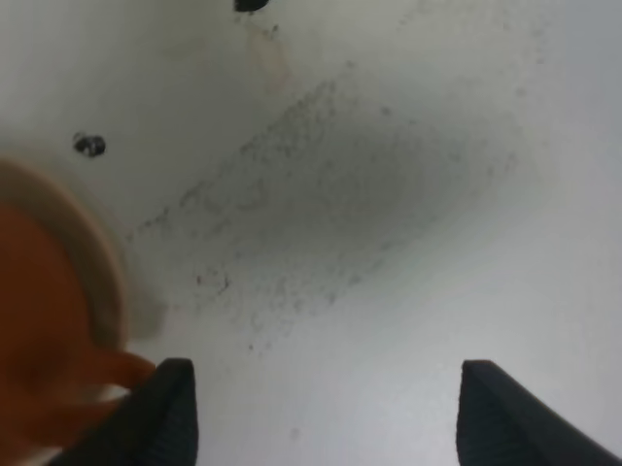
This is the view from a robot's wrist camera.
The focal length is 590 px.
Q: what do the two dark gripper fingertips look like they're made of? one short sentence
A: They look like dark plastic or rubber.
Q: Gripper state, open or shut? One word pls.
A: Open
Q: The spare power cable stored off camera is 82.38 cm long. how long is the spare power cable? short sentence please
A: The spare power cable is 82.38 cm long.
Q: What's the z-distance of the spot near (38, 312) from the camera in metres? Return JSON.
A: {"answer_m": 0.171}
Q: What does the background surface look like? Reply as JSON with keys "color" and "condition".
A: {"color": "white", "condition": "speckled with dark marks"}
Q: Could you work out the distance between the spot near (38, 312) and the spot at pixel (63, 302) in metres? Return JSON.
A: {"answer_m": 0.010}
